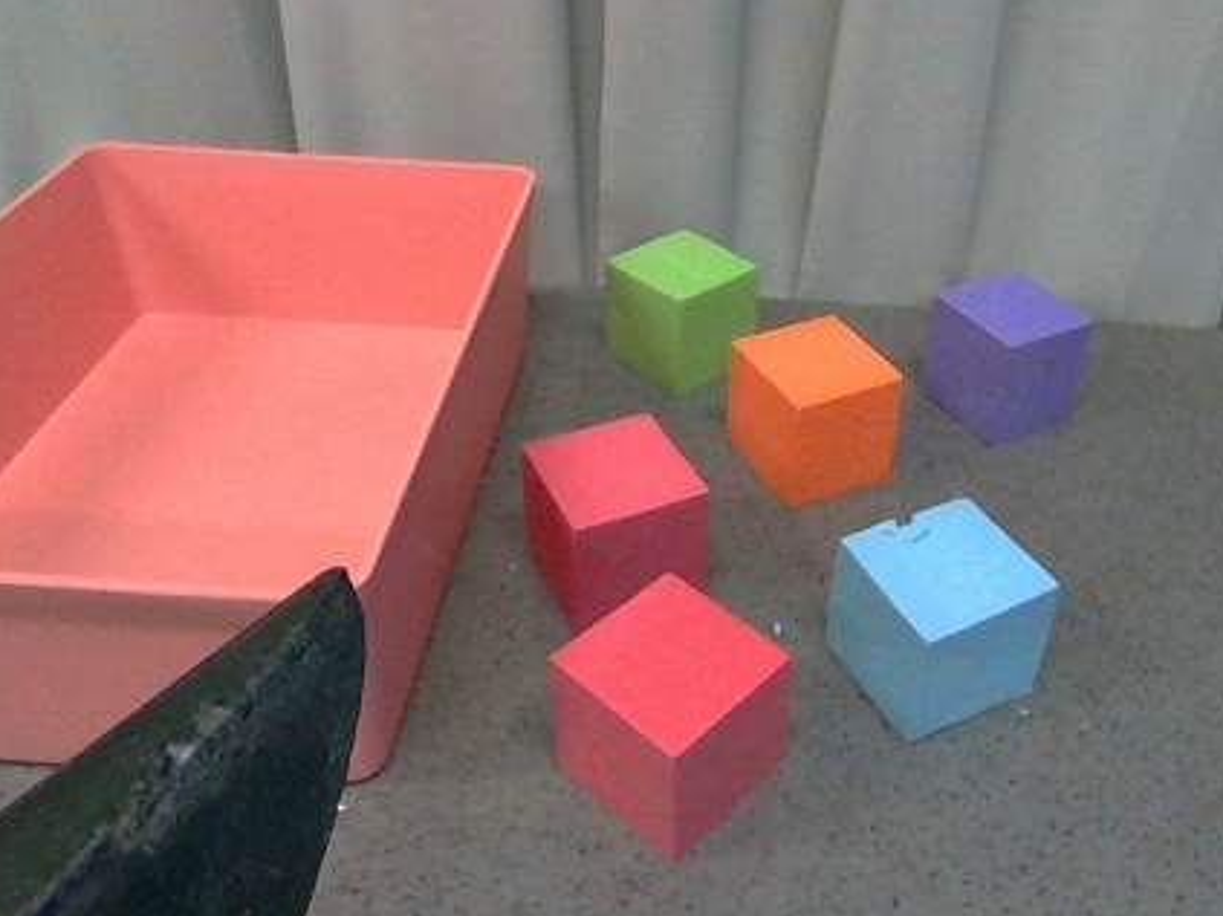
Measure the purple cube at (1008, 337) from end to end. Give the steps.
Actual size ≈ 9.5 cm
Edges: (993, 444), (1018, 272)
Apparent size = √((1018 - 993)² + (444 - 272)²) = 174 px
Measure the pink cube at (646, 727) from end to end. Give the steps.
Actual size ≈ 8.0 cm
Edges: (587, 788), (746, 628)
Apparent size = √((746 - 587)² + (788 - 628)²) = 226 px
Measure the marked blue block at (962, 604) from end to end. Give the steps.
Actual size ≈ 9.0 cm
Edges: (838, 657), (1046, 569)
Apparent size = √((1046 - 838)² + (657 - 569)²) = 226 px
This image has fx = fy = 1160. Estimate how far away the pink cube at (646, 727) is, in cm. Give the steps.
Depth = focal length × actual size / apparent size = 1160 × 8.0 / 226 = 41.1 cm
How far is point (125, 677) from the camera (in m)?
0.37
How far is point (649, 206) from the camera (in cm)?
68.5
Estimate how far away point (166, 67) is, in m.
0.66
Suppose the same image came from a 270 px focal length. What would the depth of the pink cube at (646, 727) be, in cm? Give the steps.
Depth = focal length × actual size / apparent size = 270 × 8.0 / 226 = 9.6 cm
